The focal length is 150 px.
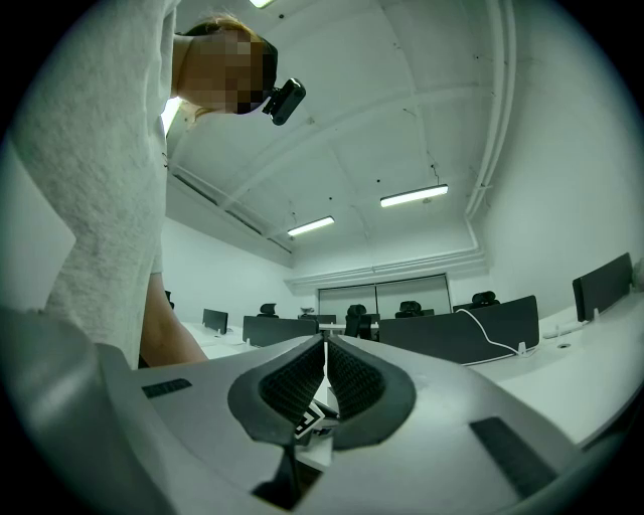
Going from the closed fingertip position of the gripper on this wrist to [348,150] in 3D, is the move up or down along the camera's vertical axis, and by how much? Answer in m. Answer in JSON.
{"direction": "up", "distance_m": 1.821}

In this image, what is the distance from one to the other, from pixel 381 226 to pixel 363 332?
2.688m

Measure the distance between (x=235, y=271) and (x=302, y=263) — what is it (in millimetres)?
2136

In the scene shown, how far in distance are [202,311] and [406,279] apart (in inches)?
181.30

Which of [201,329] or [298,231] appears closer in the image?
[201,329]

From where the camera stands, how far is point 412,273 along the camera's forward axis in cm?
328.3

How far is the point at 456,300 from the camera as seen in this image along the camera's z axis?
264.9 centimetres

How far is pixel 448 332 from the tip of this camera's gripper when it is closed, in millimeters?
742

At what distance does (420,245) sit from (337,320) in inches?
113.56

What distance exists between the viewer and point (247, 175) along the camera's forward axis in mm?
2579

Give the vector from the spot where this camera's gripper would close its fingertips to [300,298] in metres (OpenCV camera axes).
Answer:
(-0.767, 1.245, 4.579)

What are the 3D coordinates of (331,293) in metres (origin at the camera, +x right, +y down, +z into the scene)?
(0.197, 1.050, 4.363)

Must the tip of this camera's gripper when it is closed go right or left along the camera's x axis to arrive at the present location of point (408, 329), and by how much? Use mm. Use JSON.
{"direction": "right", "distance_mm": 392}

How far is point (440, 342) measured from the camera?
0.524 meters

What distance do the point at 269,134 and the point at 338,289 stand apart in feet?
12.842

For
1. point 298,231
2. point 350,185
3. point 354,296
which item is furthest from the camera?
point 354,296

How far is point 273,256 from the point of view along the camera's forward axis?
4.440m

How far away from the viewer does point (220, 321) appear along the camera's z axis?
1.463m

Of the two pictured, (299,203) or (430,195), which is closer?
(430,195)

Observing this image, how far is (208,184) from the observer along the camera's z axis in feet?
7.230

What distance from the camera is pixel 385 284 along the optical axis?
374.0 cm

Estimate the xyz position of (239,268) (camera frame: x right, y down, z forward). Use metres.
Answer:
(-2.068, 0.262, 3.422)

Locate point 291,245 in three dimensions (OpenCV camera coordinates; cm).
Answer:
(-116.5, -39.7, 520.0)

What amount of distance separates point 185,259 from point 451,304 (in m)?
5.611

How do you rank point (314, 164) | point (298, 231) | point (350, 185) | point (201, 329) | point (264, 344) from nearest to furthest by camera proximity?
point (264, 344) → point (201, 329) → point (314, 164) → point (350, 185) → point (298, 231)

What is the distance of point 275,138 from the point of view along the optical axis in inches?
77.92

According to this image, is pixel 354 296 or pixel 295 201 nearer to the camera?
pixel 295 201
